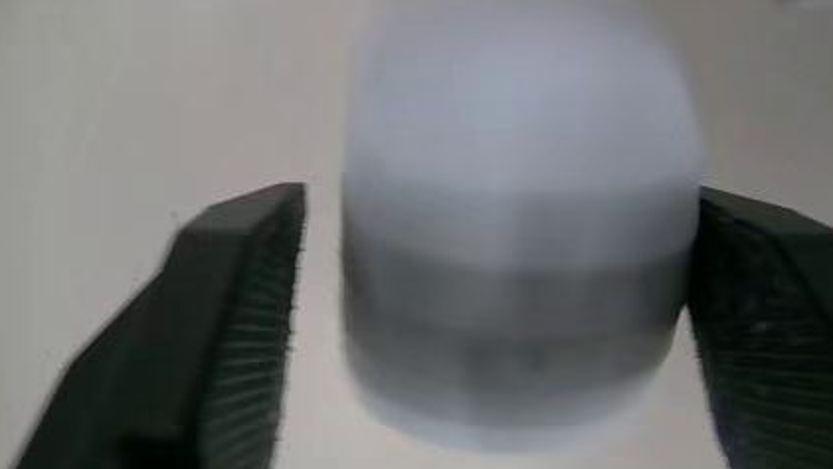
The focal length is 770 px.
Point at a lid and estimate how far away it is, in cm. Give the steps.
Location: (515, 181)
Opposite edges: (343, 209), (699, 209)
Apparent size = 699 - 343 = 356 px
Actual size: about 4.0 cm
Distance from the camera = focal length * actual size / apparent size = 770 * 4.0 / 356 = 8.7 cm
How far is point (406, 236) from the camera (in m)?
0.08
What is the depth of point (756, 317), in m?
0.07
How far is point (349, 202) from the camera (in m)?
0.09
